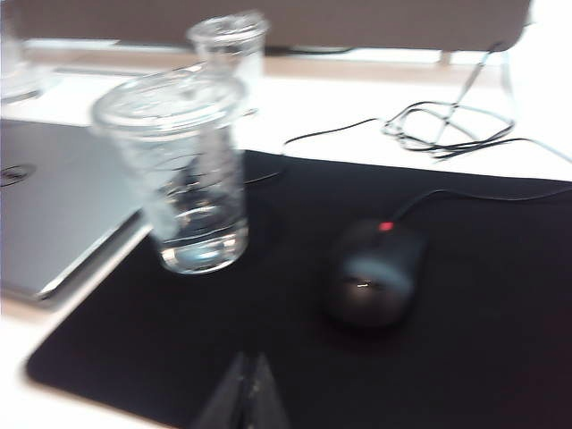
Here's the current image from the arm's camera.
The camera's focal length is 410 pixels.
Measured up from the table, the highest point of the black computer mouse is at 29 mm.
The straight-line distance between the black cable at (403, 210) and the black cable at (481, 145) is 153 mm.
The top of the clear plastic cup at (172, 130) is 128 mm above the table.
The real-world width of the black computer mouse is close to 55 mm.
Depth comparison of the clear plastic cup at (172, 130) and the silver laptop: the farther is the silver laptop.
